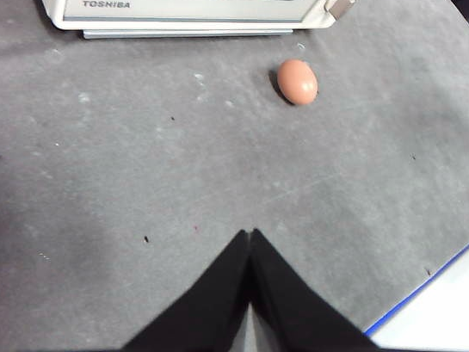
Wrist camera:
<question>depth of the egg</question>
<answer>45.6 cm</answer>
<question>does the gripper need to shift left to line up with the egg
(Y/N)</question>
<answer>N</answer>
